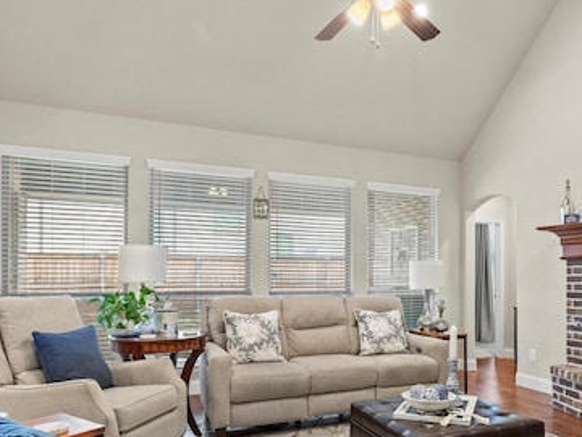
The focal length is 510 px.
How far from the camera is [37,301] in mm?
3460

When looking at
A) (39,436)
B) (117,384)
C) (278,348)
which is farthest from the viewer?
(278,348)

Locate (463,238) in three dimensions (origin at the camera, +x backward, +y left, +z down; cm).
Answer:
(-635, -221, 26)

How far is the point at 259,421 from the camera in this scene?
3.62 metres

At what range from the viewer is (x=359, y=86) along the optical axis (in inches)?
211

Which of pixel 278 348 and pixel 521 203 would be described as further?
pixel 521 203

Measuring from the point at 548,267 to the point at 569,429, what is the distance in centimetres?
177

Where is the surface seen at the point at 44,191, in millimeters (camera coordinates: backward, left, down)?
(-5034, 2216, -217)

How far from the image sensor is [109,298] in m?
4.11

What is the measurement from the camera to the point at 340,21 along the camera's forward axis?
10.6 ft

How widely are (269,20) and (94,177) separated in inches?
86.0

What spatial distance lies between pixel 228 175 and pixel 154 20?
1.62 metres

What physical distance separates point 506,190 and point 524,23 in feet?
5.55

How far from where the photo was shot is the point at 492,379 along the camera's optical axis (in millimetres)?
5449

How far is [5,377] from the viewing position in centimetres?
304

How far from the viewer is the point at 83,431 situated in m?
2.04

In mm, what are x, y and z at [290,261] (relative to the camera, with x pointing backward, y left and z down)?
(-5738, -9, 489)

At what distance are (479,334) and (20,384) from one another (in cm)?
662

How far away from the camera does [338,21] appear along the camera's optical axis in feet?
10.6

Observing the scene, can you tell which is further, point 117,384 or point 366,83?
point 366,83

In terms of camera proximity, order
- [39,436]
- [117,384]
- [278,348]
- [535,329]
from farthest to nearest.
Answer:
1. [535,329]
2. [278,348]
3. [117,384]
4. [39,436]

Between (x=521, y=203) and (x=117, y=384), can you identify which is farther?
(x=521, y=203)

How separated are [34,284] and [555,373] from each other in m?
4.77
